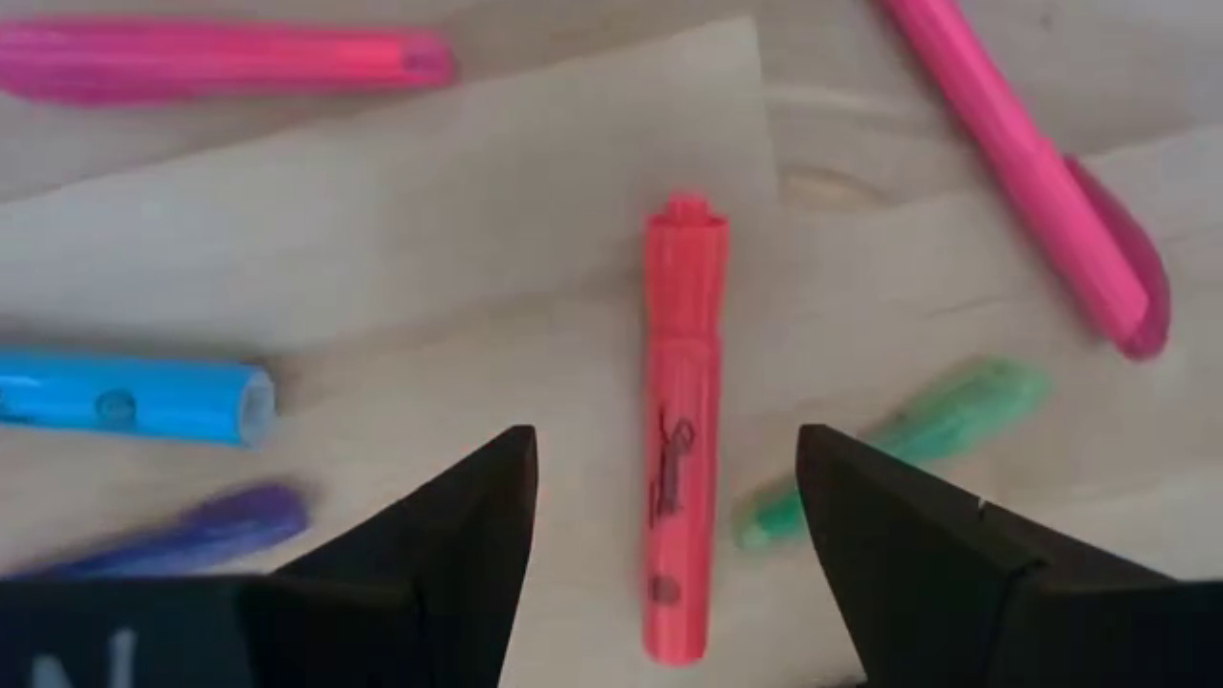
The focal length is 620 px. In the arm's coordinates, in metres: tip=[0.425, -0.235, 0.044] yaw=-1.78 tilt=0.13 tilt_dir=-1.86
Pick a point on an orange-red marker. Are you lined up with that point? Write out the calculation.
Orange-red marker: pixel (681, 430)
Going straight down, the gripper lands at: (641, 378)
Gap right in the picture: about 0.009 m
Gap up in the picture: about -0.011 m
Picture right, in the arm's axes = (cos(yaw), sin(yaw)) = (cos(-1.78), sin(-1.78)) = (-0.208, -0.978)
Picture up, in the arm's axes = (-sin(yaw), cos(yaw)) = (0.978, -0.208)
Move = gap right * picture right + gap up * picture up = 0.009 * (-0.208, -0.978) + (-0.011) * (0.978, -0.208) = (-0.013, -0.007) m
Target = tip + move = (0.425, -0.235) + (-0.013, -0.007) = (0.412, -0.242) m
Length of the move = sqrt((-0.013)^2 + (-0.007)^2) = 0.015 m
Lined up (within 0.02 m)? 0.015 < 0.02, so yes
